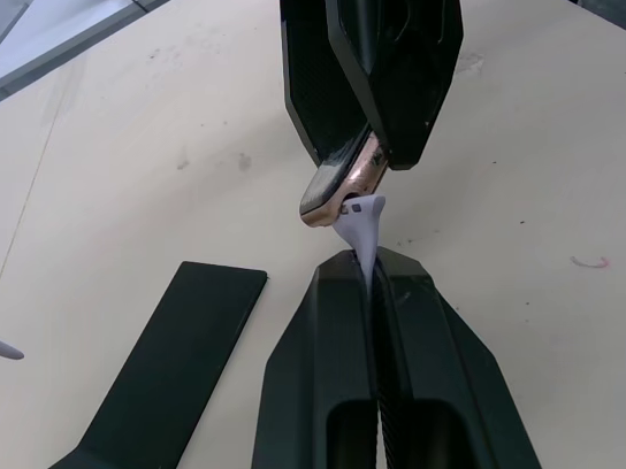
Depth to the strap at (361, 229), please. In inches, please. Use a full sentence.
Answer:
Measured from the camera, the strap at (361, 229) is 3.6 inches away.
Less than 10 inches between the lens and point (569, 292)? (Y/N)
Answer:
Y
Let me know the depth of point (570, 25). In inches, please. Use a full sentence.
Answer:
Measured from the camera, point (570, 25) is 9.2 inches away.
what is distance of point (120, 215) to the camera
In inches, please. Use a full sentence.
Answer:
Looking through the camera, point (120, 215) is about 12.4 inches away.
I'd like the distance from the camera to point (570, 179). In inches, please. Use a full sentence.
Answer:
The estimated depth of point (570, 179) from the camera is 7.1 inches.
